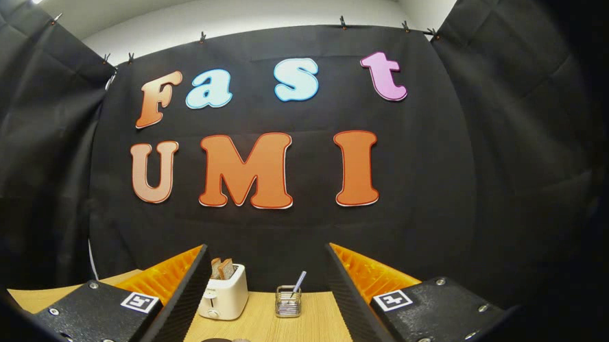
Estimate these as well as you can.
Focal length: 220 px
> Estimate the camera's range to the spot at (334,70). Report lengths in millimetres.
847 millimetres or so.
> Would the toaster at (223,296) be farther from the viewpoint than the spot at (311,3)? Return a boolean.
False
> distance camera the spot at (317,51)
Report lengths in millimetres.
883 millimetres, roughly.
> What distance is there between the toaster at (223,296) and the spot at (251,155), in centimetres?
I get 52.6 centimetres.
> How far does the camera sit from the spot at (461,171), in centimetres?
Roughly 73.9 centimetres.
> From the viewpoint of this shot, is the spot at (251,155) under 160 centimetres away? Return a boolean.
True
